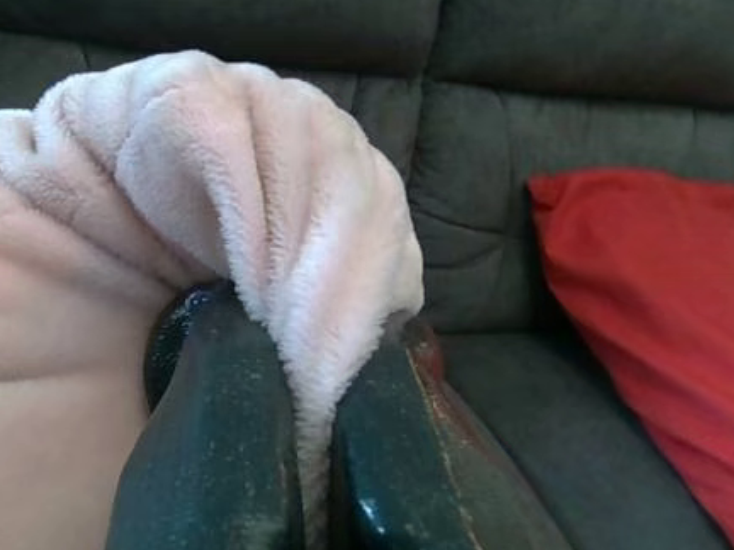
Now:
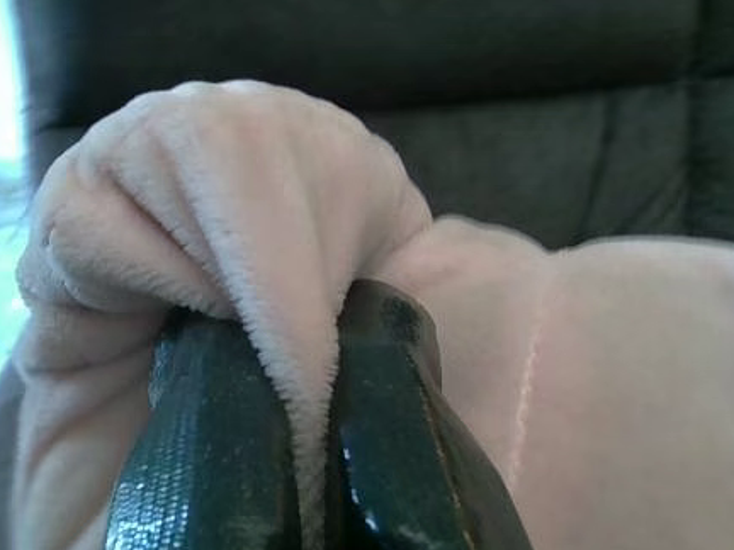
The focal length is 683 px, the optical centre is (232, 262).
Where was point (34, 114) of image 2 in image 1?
out of view
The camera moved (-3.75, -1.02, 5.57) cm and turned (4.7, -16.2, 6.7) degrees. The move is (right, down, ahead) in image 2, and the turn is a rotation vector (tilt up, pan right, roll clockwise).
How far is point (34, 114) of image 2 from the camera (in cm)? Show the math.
Match in image 1: out of view, so can't triangulate
Depth by eye ≈ 65.2 cm
